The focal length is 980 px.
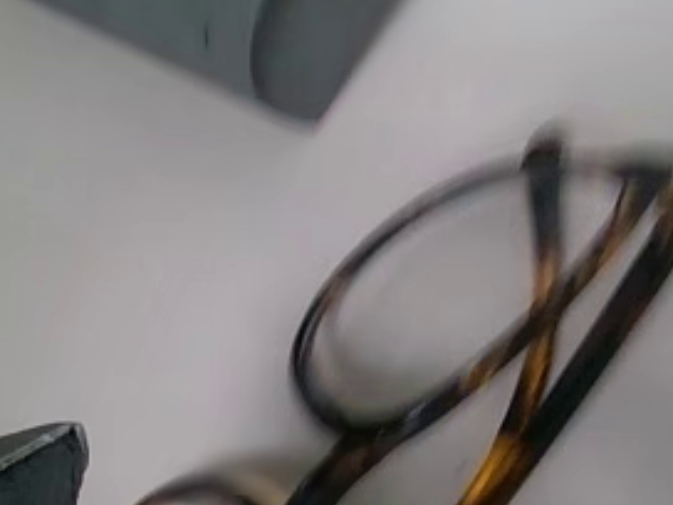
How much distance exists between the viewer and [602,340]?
13.8 centimetres

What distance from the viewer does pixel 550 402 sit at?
0.136 m

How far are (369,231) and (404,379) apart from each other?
0.027 metres

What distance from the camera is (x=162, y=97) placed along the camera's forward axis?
0.191 m

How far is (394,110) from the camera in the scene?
17.1 cm

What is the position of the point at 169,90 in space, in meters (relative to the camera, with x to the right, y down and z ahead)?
(-0.032, -0.030, 0.192)

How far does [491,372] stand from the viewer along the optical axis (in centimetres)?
14.2

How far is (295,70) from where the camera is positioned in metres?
0.169

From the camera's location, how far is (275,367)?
0.153 metres

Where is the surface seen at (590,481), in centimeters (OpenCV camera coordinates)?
(3.4, 3.1, 12.8)

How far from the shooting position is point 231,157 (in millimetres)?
178

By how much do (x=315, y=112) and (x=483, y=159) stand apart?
3.3cm

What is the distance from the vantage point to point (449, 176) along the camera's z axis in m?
0.161

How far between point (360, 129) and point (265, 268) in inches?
1.16

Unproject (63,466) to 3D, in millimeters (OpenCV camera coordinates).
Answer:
(-27, 21, 95)

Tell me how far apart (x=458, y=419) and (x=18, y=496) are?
0.239 feet
